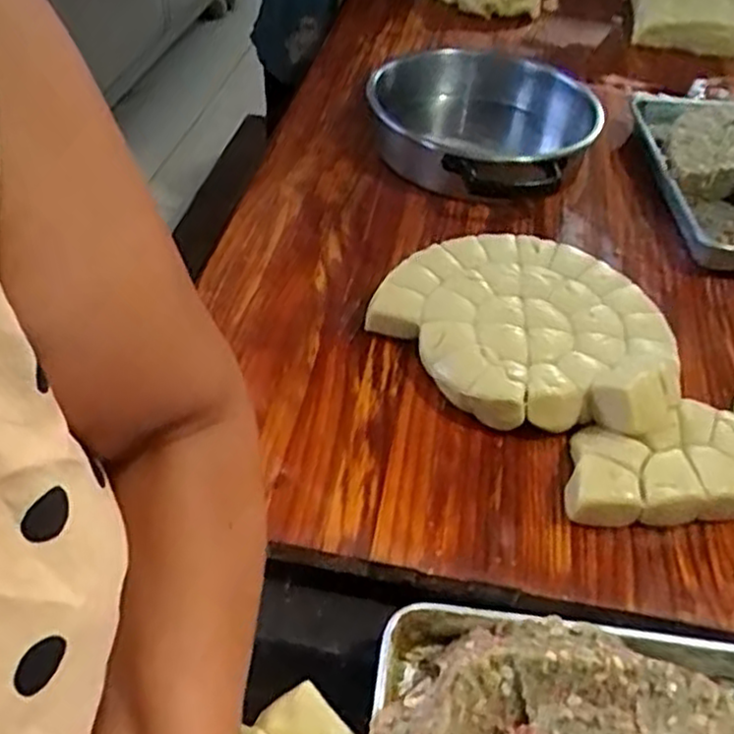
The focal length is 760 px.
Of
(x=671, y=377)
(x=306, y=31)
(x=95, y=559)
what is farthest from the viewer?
(x=306, y=31)

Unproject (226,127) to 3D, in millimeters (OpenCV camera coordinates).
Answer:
(-490, -838, 2657)

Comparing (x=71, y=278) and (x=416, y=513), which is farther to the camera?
(x=416, y=513)

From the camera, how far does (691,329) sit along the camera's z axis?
3.081ft

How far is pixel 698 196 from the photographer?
42.18 inches

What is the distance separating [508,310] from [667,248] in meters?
0.339

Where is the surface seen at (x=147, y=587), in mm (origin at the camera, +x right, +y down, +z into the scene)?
(-89, 90, 308)

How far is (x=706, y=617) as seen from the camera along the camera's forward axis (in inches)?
24.24

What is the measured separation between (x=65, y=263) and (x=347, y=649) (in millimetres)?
482

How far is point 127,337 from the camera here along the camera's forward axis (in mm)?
271

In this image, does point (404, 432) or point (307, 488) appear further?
point (404, 432)

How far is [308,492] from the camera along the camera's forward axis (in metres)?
0.678

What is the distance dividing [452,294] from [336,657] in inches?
15.21

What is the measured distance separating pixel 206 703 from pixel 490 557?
37.5 cm

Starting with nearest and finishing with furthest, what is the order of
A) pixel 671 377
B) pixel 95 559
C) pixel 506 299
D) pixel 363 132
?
pixel 95 559 < pixel 671 377 < pixel 506 299 < pixel 363 132

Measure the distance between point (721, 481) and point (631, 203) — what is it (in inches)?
20.41

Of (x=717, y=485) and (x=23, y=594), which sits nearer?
(x=23, y=594)

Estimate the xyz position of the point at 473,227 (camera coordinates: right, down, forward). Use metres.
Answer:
(0.141, -0.184, 1.005)

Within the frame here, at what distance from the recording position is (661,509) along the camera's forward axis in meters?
0.670

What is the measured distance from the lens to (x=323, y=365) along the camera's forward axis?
0.806 m

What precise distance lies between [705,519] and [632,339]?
0.200 m

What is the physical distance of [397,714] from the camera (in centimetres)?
52.6

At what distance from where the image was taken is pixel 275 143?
3.671 feet
